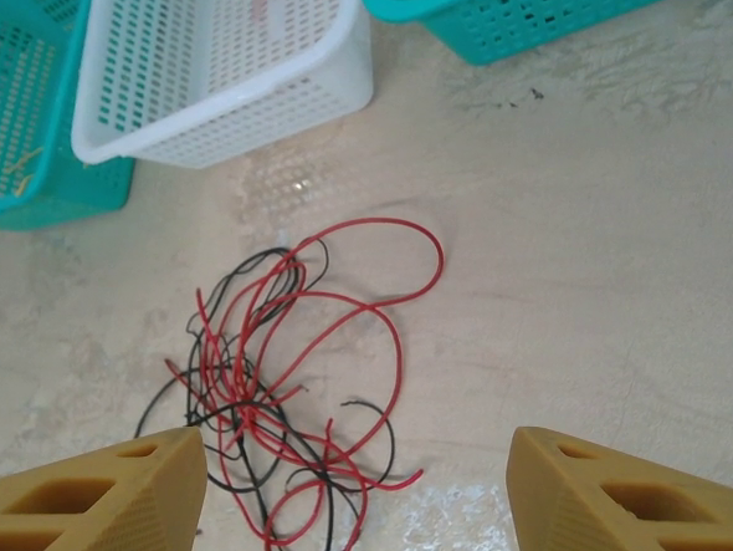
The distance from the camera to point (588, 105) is 12.3 inches.
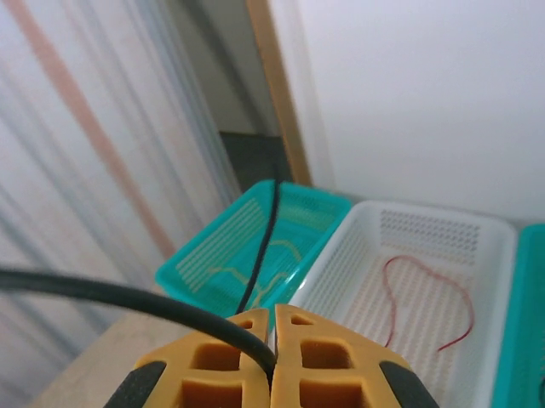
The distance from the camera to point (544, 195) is 21.5 inches.
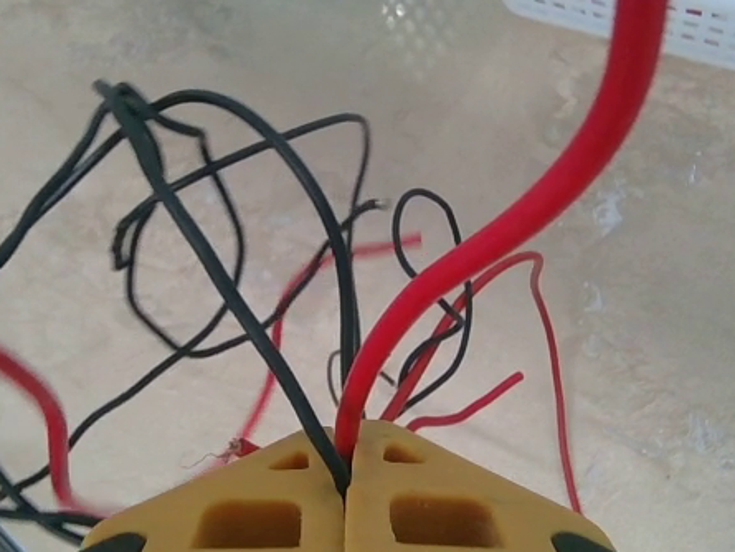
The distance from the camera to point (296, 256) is 14.0 inches.
